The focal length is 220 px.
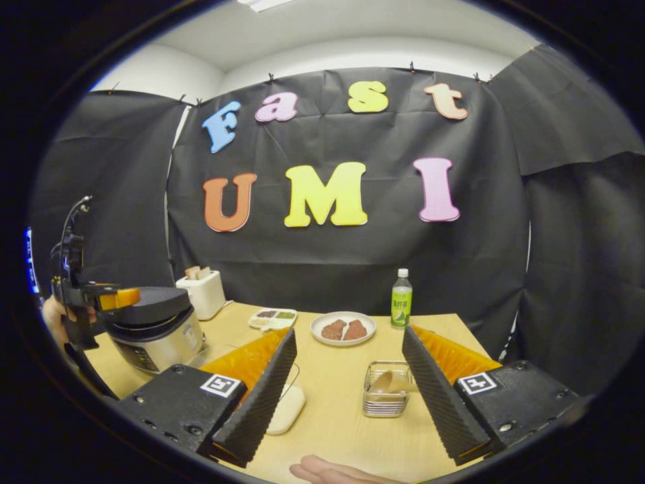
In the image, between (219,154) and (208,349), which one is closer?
(208,349)

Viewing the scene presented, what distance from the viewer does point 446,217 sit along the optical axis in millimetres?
786

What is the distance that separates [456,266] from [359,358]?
2.013 ft

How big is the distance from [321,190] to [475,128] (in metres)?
0.829

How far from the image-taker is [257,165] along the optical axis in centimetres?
95.0

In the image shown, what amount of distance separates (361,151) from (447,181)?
402 millimetres

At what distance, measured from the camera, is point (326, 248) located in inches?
35.74

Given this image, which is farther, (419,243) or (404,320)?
(419,243)

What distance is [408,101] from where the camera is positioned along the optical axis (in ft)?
2.603

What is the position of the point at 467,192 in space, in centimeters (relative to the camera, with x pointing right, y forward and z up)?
(61.6, 75.7, 24.6)

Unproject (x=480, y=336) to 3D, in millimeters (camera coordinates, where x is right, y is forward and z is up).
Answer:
(752, 750, -522)

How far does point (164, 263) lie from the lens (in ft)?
3.196

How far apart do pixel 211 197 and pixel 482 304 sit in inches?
56.55

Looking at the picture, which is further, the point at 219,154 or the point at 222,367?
the point at 219,154

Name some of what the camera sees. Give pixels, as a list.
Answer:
- wire chopstick holder [385, 398]
- white rice container [285, 409]
- wooden table [339, 437]
- cooker [158, 333]

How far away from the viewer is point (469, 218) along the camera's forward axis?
760mm

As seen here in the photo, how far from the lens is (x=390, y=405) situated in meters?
0.247

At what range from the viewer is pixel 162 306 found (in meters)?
0.333
